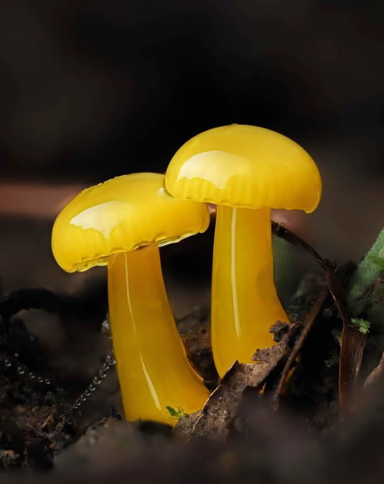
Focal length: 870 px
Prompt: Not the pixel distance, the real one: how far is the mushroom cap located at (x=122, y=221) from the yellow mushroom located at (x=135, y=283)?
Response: 15 mm

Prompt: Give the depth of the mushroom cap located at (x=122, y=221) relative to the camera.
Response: 98 mm

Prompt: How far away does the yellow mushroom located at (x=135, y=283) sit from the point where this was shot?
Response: 111 mm

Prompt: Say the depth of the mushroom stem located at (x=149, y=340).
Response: 111 mm

